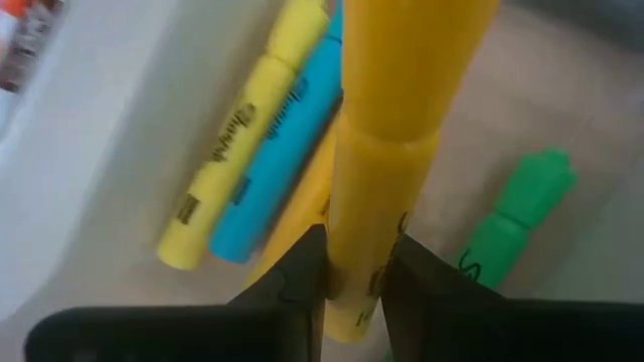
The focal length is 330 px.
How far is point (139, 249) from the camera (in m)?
0.15
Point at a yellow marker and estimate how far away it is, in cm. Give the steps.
Location: (303, 20)
Opposite edges: (225, 121), (260, 140)
Size in the image = √((260 − 225)² + (140 − 121)²) = 40 px
Physical size ≈ 1.6 cm
Distance = focal length × physical size ÷ size in the image = 330 × 1.6 ÷ 40 = 13.2 cm
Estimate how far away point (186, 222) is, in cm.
13.3
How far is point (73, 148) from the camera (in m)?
0.15
